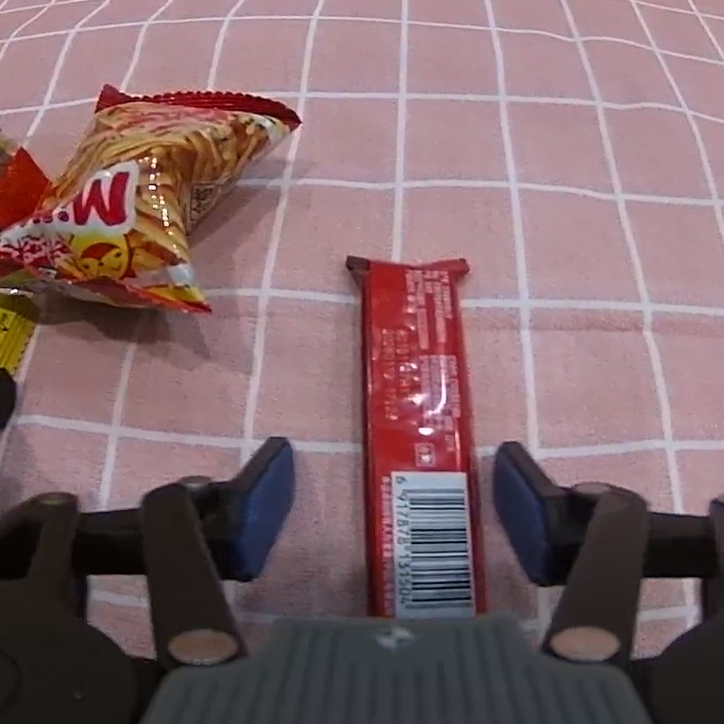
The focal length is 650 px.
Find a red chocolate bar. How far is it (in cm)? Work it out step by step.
Pixel: (415, 363)
Edge pixels: (363, 439), (471, 433)
Apparent span = √((471 − 363)² + (439 − 433)²) = 108 px
Actual span ≈ 2.7 cm
Distance = focal length × actual span ÷ apparent span = 650 × 2.7 ÷ 108 = 16.3 cm
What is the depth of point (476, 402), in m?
0.176
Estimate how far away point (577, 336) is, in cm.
18.7
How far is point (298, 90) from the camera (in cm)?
24.3
